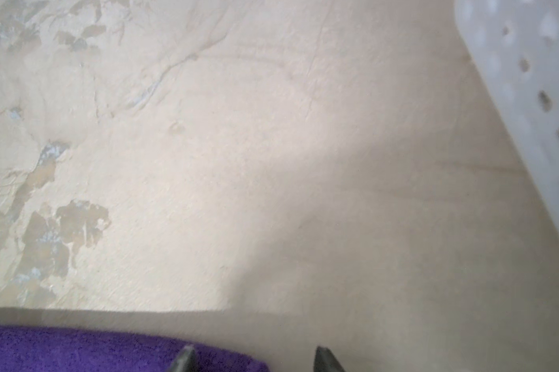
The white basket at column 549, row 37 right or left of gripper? right
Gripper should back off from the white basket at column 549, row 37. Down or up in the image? down
